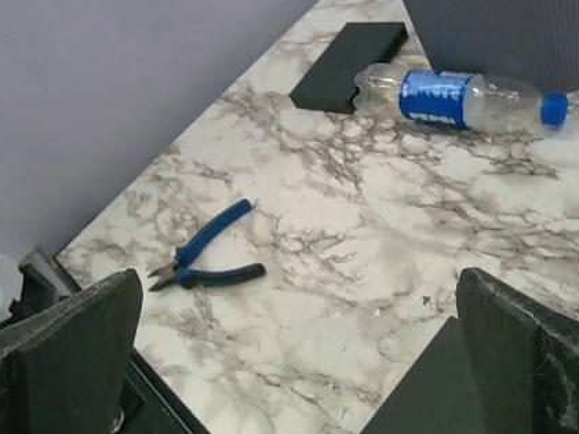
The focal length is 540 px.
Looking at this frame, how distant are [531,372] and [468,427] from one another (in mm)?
309

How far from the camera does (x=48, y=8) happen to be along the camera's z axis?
72.6 cm

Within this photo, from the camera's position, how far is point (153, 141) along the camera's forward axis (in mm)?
881

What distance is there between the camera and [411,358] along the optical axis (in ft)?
1.464

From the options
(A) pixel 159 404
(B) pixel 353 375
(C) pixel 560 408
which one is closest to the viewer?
(C) pixel 560 408

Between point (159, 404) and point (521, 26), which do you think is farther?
point (159, 404)

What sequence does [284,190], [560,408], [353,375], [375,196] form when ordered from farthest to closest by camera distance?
[284,190] → [375,196] → [353,375] → [560,408]

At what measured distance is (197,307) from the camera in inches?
23.52

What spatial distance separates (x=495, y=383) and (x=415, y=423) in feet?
0.979

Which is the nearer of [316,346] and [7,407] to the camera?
[7,407]

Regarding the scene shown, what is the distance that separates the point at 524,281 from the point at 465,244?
67 millimetres

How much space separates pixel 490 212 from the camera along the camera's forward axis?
50.0 cm

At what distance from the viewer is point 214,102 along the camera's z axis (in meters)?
0.867

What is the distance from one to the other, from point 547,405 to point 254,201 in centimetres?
58.6

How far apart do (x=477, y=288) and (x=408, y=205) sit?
0.430 m

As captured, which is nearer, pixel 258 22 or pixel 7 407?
pixel 7 407

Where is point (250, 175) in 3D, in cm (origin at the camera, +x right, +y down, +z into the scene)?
(-5.0, -5.4, 70.4)

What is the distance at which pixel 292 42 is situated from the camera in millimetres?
879

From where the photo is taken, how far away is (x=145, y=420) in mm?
532

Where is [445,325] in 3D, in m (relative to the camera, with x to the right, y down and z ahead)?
(0.124, 0.086, 0.424)

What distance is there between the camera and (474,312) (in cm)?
13.0

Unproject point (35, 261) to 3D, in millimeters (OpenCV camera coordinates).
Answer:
(-371, 65, 807)

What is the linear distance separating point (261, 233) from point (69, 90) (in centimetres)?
37.5
